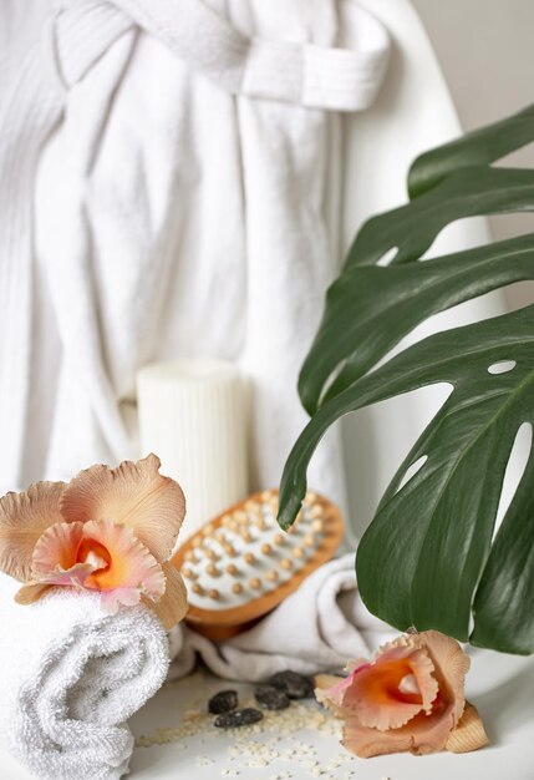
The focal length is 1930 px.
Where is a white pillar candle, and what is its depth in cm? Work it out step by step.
Pixel: (197, 432)
Edge pixels: (179, 360), (215, 515)
Size in the image = sqrt((215 - 179)^2 + (515 - 360)^2) = 159 px
Real size: about 9.9 cm
Depth = focal length * real size / size in the image = 1930 * 9.9 / 159 = 120.2 cm
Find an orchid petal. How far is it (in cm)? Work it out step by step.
Pixel: (130, 501)
Edge pixels: (69, 484), (183, 517)
Size in the image = sqrt((183 - 69)^2 + (517 - 484)^2) = 119 px
Real size: about 6.2 cm
Depth = focal length * real size / size in the image = 1930 * 6.2 / 119 = 100.6 cm
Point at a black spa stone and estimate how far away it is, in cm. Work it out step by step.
Pixel: (238, 718)
Edge pixels: (213, 724), (262, 713)
Size in the image = sqrt((262 - 213)^2 + (724 - 713)^2) = 50 px
Real size: about 2.8 cm
Depth = focal length * real size / size in the image = 1930 * 2.8 / 50 = 108.1 cm
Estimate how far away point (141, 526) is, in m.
1.006
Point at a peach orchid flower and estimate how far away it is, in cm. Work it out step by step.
Pixel: (406, 699)
Edge pixels: (319, 700), (463, 697)
Size in the image = sqrt((463 - 319)^2 + (700 - 697)^2) = 144 px
Real size: about 7.7 cm
Depth = focal length * real size / size in the image = 1930 * 7.7 / 144 = 103.2 cm
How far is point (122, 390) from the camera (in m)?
1.249
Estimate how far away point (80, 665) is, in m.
0.995
